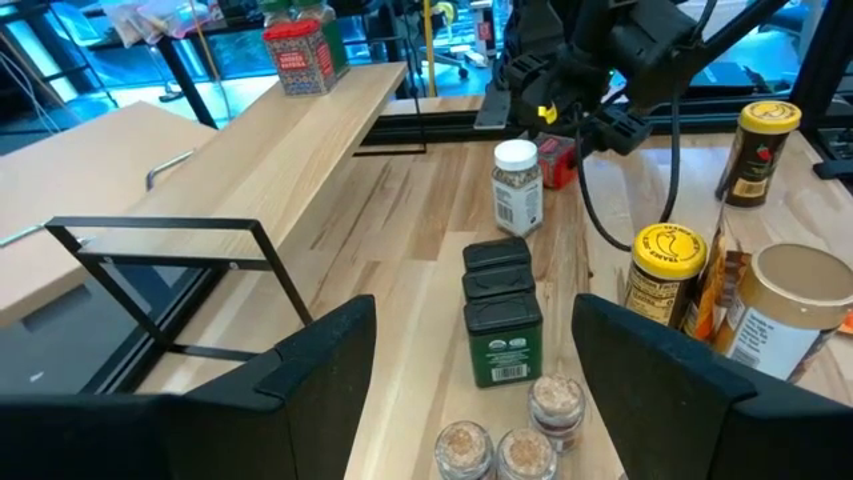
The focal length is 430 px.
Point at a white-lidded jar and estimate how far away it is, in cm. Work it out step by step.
Pixel: (515, 186)
Opposite edges: (492, 190), (543, 185)
Size in pixels = √((543 − 492)² + (190 − 185)²) = 51 px
Physical size ≈ 5.6 cm
Depth = focal length × physical size ÷ size in pixels = 430 × 5.6 ÷ 51 = 47.2 cm
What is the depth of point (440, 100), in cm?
84.1
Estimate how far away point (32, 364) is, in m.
0.478
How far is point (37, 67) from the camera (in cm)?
352.4
